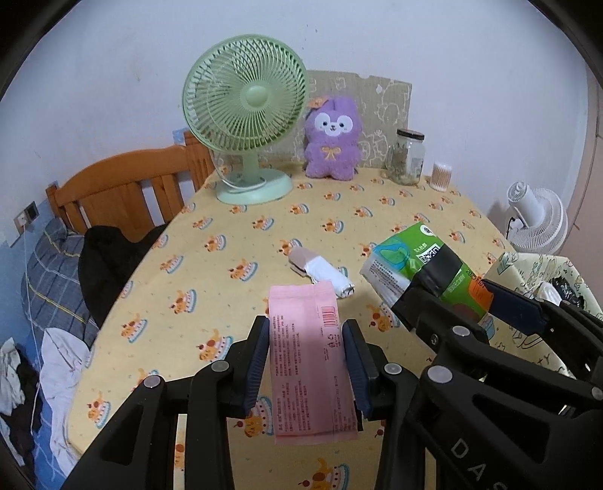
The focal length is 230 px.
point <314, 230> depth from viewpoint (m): 0.369
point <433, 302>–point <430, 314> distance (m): 0.006
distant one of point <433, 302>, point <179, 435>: point <179, 435>
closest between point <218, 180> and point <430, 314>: point <430, 314>
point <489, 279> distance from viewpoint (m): 0.182
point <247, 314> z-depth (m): 0.246
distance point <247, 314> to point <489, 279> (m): 0.264
